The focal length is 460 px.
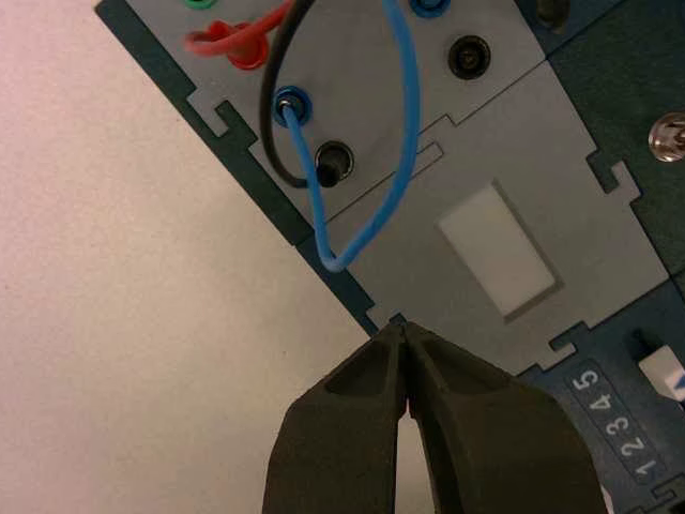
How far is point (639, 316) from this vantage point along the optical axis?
0.568 feet

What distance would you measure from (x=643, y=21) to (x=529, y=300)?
10.1cm

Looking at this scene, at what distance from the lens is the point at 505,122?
0.502ft

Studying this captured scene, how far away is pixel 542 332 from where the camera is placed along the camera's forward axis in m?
0.177

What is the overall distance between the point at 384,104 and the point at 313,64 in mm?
27

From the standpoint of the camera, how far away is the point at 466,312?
17.6 cm

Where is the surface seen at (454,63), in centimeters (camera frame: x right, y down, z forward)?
(3.6, -6.2, 14.6)

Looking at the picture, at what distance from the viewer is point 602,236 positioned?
0.537 feet

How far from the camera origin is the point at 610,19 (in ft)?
0.463

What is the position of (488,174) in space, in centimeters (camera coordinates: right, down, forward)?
(5.1, -2.9, 15.9)

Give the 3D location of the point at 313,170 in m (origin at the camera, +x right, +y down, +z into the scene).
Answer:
(-0.010, -0.029, 0.159)

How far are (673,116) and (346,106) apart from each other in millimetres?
111

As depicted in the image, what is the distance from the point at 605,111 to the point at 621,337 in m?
0.088

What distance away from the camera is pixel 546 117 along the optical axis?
152 millimetres

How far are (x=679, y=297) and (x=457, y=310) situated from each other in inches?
3.40

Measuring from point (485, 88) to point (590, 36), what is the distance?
0.036m

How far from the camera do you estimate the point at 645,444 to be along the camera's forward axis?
0.631 ft

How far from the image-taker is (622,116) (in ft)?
0.493
